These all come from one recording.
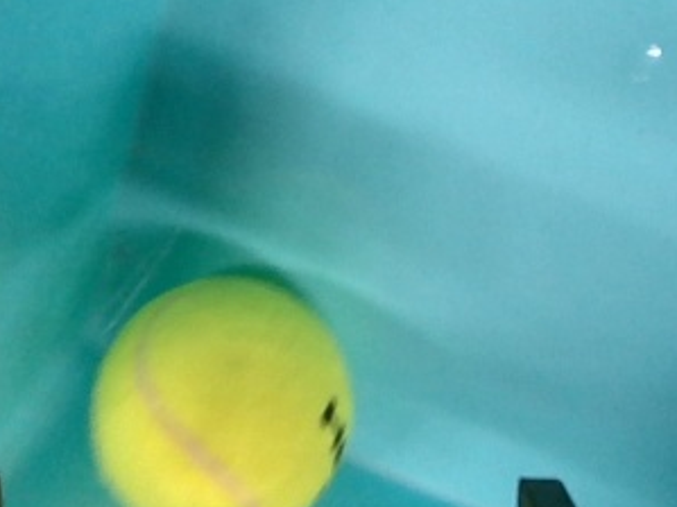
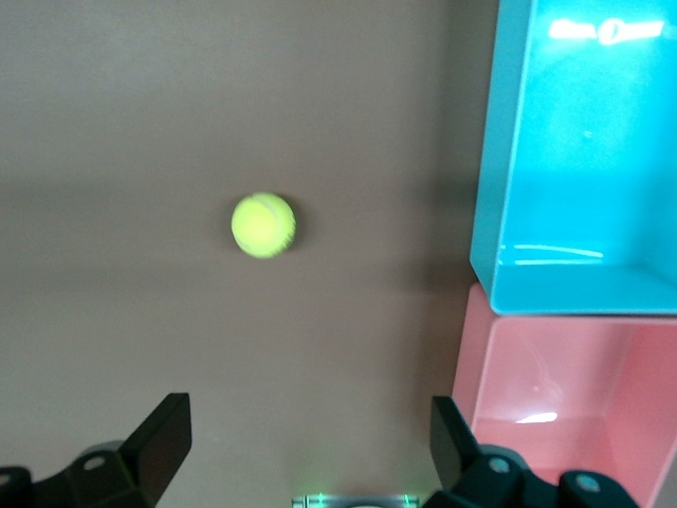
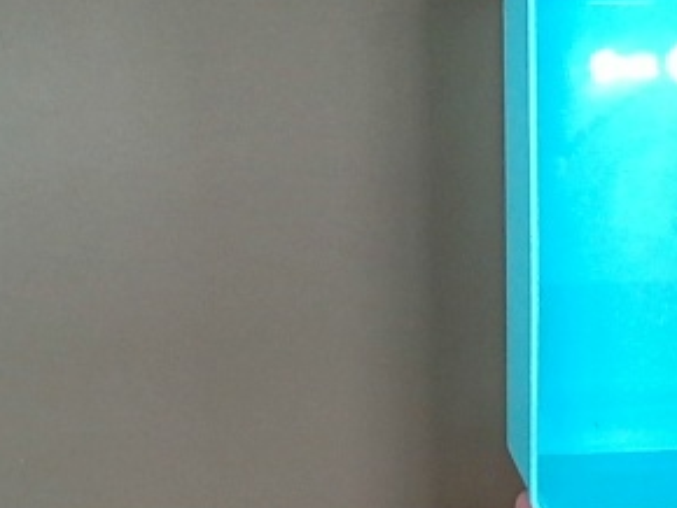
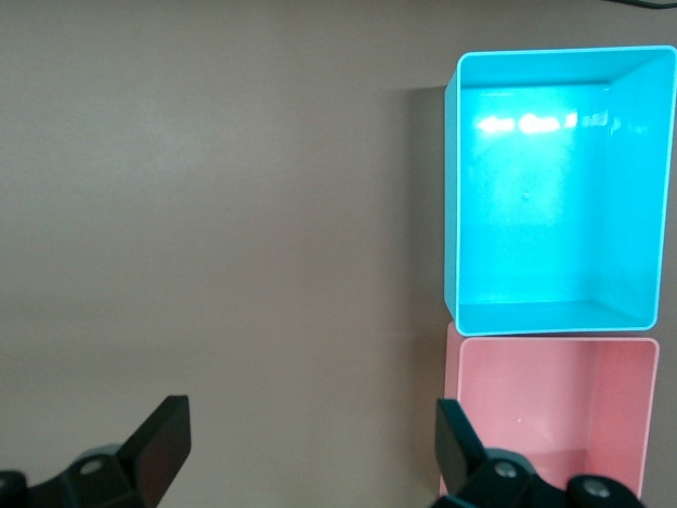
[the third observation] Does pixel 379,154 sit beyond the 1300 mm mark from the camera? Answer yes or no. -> no
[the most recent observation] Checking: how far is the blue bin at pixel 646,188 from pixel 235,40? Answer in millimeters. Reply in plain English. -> Around 540 mm.
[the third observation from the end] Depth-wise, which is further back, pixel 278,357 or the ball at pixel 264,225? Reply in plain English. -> Pixel 278,357 lies farther out.
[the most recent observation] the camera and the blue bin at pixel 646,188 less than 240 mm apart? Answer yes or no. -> no
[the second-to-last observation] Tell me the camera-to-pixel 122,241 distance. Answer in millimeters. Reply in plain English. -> Somewhere near 571 mm.
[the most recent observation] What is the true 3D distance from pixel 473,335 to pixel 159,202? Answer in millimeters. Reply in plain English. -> Estimated: 448 mm.
